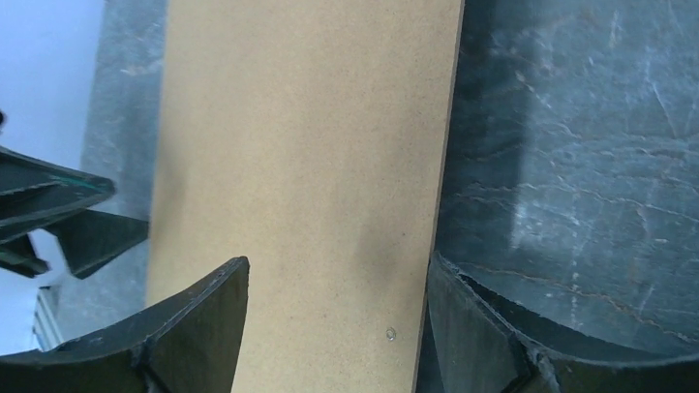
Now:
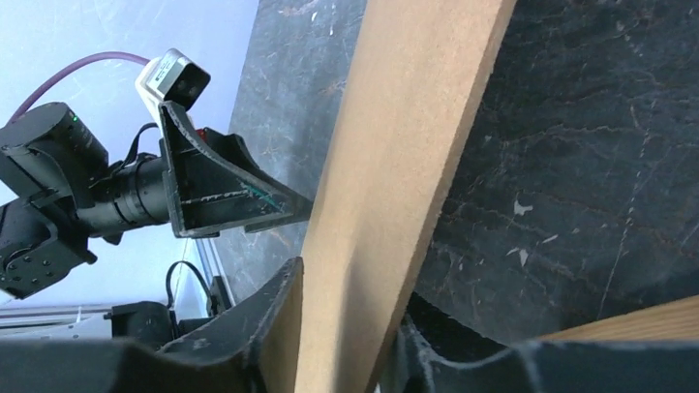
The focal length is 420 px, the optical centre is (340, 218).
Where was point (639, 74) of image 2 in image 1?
[552, 125]
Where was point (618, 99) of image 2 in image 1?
[534, 153]
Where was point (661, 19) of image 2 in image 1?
[562, 69]
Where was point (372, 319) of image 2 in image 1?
moved
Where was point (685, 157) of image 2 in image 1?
[622, 213]
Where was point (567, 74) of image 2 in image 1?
[473, 128]
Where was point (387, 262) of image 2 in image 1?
moved
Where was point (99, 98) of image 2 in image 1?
out of view
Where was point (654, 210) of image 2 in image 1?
[601, 274]
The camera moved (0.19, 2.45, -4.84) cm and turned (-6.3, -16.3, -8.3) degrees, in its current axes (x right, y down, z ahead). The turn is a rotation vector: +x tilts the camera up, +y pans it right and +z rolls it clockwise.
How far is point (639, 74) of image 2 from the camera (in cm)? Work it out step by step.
Same point in image 1: (552, 125)
Lens distortion: small
Without the rotation = (552, 125) rotated by (6.3, 16.3, 8.3) degrees = (763, 98)
Shift in x = 763 - 639 = 124 px
Pixels from centre = 763 - 340 = 423 px
Depth = (focal length × move right - pixels from centre × move ahead) / shift = (420 × 0.19 - 423 × (-4.84)) / 124 = (79.8 - (-2047.32)) / 124 = 2127.12 / 124 = 17.2 cm
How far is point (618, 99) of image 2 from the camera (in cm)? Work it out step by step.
Same point in image 1: (534, 153)
Lens distortion: small
Without the rotation = (534, 153) rotated by (6.3, 16.3, 8.3) degrees = (727, 131)
Shift in x = 727 - 618 = 109 px
Pixels from centre = 727 - 340 = 387 px
Depth = (focal length × move right - pixels from centre × move ahead) / shift = (420 × 0.19 - 387 × (-4.84)) / 109 = (79.8 - (-1873.08)) / 109 = 1952.88 / 109 = 17.9 cm
